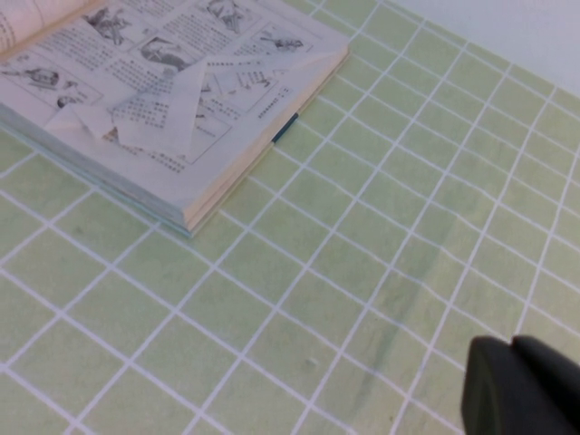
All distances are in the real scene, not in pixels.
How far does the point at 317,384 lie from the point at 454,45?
385 mm

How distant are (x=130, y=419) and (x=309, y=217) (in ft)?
0.584

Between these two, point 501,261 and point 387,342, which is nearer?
point 387,342

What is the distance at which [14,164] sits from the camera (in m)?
0.353

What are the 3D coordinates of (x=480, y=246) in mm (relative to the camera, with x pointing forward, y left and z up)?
(416, -145, -13)

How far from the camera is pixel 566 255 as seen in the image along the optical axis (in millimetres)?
434

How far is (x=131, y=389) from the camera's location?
0.969 feet

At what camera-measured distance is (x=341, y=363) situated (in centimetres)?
33.3

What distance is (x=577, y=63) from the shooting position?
1.741ft

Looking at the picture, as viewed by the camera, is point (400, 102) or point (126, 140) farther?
point (400, 102)

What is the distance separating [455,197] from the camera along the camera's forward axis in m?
0.439

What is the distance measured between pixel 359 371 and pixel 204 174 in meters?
0.160

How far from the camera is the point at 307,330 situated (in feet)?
1.114

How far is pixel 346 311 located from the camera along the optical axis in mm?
354

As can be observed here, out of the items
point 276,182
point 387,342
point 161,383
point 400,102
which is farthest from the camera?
point 400,102

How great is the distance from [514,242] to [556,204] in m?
0.069

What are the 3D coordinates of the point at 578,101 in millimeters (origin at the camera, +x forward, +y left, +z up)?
(546, -287, 127)

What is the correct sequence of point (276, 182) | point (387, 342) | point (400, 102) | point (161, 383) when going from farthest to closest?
1. point (400, 102)
2. point (276, 182)
3. point (387, 342)
4. point (161, 383)

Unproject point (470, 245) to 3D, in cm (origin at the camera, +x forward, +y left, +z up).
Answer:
(41.4, -13.7, -1.2)

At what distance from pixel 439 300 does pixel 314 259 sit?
0.091 metres

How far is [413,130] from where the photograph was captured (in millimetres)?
472

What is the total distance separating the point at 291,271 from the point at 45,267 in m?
0.148
